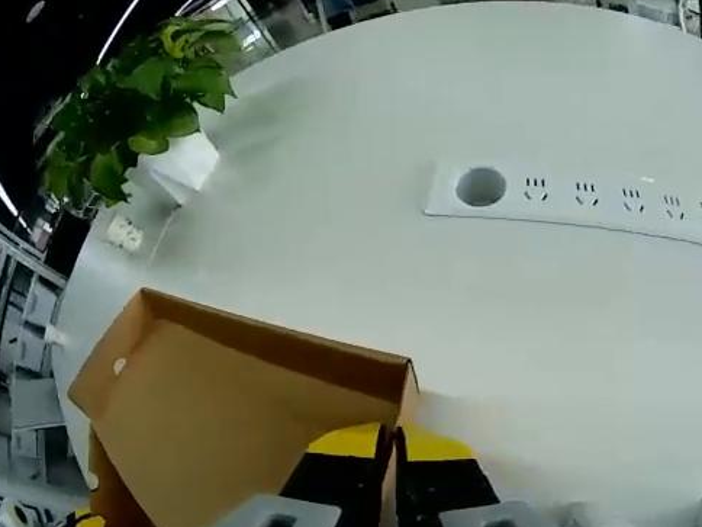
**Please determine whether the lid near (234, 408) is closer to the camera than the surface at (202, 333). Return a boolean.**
True

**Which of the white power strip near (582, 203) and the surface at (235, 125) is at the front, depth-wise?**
That's the white power strip near (582, 203).

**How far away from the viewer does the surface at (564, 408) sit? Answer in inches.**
It's roughly 5.2 in from the lens.

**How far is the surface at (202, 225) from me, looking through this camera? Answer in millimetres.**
Close to 402 mm.

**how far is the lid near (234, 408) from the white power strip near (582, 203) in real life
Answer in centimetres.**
30.0 cm

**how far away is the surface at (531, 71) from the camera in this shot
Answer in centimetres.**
27.5 cm or so.

